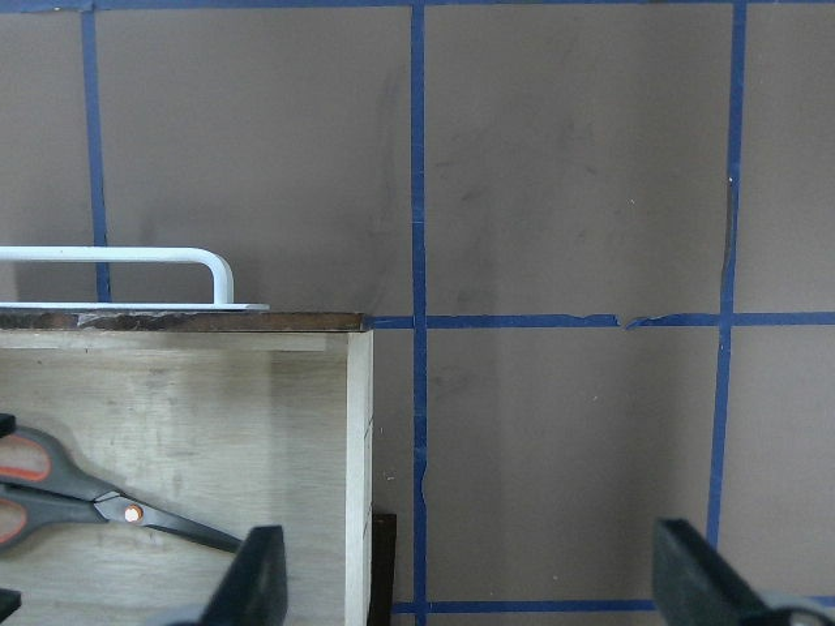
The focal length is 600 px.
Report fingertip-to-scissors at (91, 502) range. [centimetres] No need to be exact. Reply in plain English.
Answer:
approx 29 centimeters
